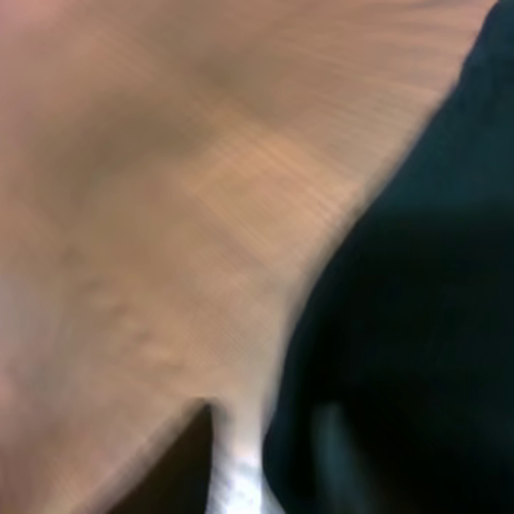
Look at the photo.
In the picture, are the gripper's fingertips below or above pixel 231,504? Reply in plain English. In the picture, the gripper's fingertips are above pixel 231,504.
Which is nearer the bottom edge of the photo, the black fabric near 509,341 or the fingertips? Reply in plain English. The fingertips are closer to the bottom edge than the black fabric near 509,341.
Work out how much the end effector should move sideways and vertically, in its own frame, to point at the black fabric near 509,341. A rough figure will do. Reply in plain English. The sideways and vertical offset from the gripper's axis to the black fabric near 509,341 is 120 mm right and 64 mm down.
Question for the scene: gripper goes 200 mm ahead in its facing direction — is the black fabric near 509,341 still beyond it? No.
